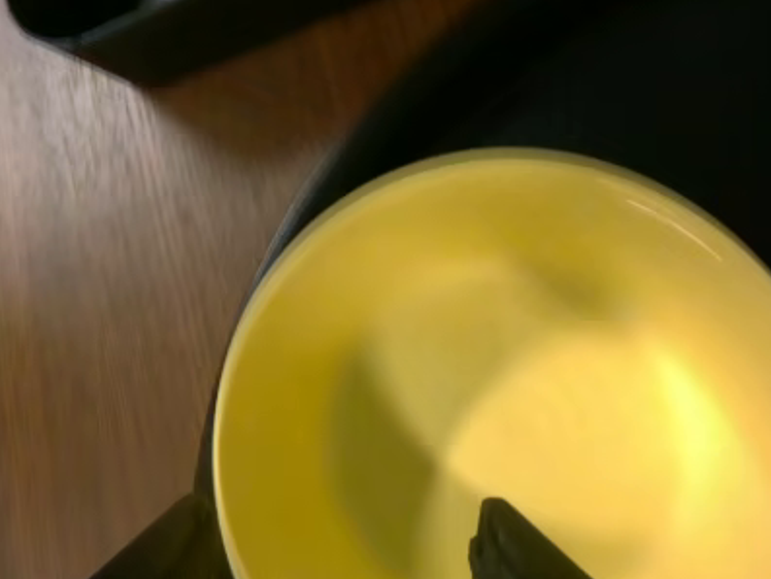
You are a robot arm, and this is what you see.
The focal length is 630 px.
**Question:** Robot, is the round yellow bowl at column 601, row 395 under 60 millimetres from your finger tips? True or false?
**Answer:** False

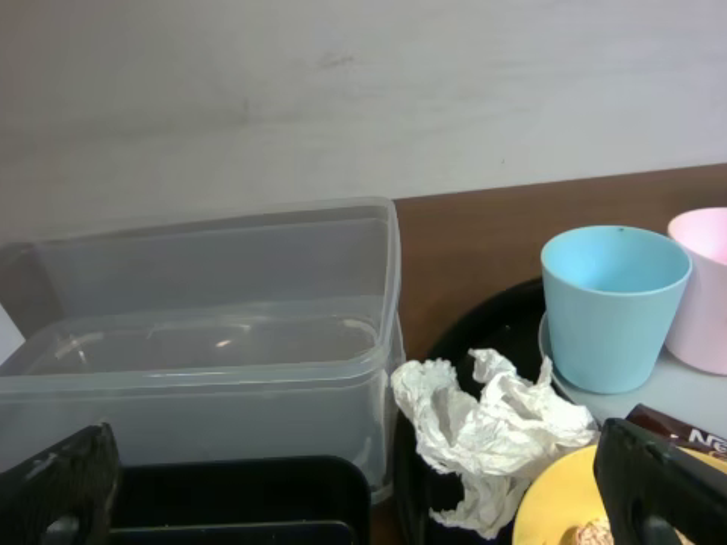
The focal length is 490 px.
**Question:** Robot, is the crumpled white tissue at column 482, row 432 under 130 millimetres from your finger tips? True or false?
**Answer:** False

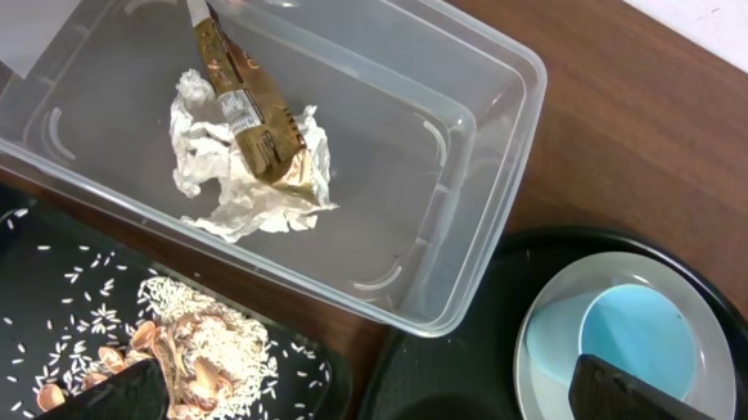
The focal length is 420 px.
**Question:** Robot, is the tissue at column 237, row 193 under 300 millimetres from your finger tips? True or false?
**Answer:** True

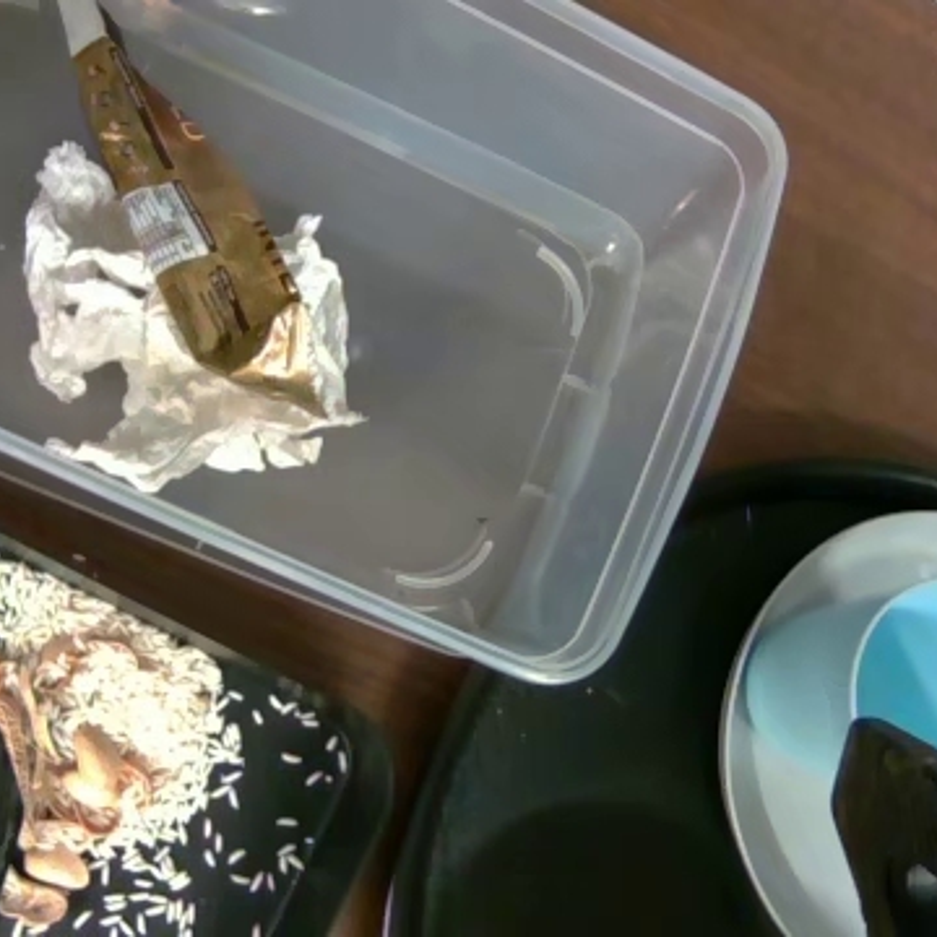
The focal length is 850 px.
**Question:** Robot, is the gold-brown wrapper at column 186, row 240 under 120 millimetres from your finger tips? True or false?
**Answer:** False

